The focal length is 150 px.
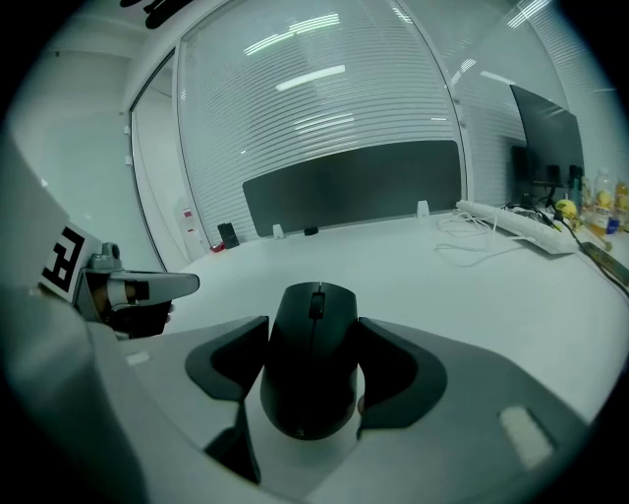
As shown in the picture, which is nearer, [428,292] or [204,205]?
[428,292]

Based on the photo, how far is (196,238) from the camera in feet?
4.981

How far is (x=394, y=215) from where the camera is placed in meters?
0.454

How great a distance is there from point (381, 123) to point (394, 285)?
497 mm

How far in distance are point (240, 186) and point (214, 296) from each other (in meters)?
0.469

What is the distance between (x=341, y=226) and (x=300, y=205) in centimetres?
16.6

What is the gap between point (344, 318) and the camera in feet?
0.318

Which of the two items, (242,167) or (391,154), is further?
(242,167)

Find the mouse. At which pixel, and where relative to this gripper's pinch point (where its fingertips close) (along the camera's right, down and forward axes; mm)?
[310,379], offset (4, 26, -35)

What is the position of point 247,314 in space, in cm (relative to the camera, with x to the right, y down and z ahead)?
(-10.6, 10.6, 20.9)

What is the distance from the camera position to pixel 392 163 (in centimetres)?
39.3

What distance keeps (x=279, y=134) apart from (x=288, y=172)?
154mm

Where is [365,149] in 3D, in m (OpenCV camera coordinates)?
(0.155, -0.302, 0.397)

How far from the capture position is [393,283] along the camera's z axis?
19.7cm

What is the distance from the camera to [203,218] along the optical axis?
2.209ft

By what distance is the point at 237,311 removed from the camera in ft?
0.718

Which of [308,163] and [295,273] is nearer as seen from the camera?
[295,273]

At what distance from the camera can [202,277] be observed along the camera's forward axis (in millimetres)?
393
